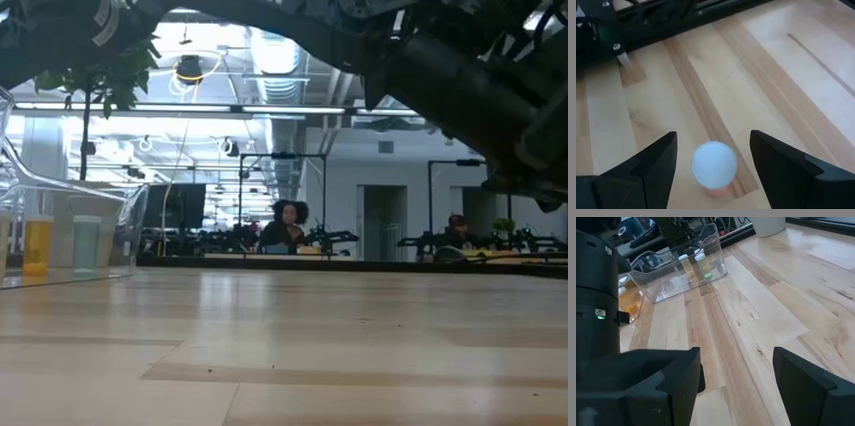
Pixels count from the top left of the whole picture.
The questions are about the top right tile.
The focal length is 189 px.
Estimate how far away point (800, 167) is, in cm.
6.2
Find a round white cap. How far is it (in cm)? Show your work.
Location: (714, 167)
Opposite edges: (706, 190), (721, 142)
Apparent size = √((721 - 706)² + (190 - 142)²) = 50 px
Actual size ≈ 2.8 cm
Depth = focal length · actual size / apparent size = 189 · 2.8 / 50 = 10.6 cm
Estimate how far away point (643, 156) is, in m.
0.073
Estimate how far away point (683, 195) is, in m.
0.155
